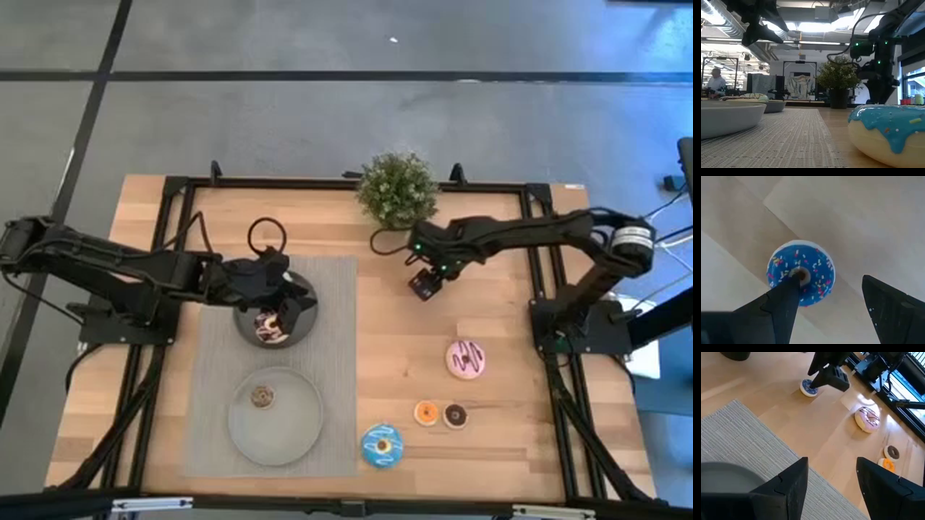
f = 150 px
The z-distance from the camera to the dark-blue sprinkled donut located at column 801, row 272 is 10.3 centimeters.
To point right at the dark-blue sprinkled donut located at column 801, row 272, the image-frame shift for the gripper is up.
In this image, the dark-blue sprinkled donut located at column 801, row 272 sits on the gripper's left.
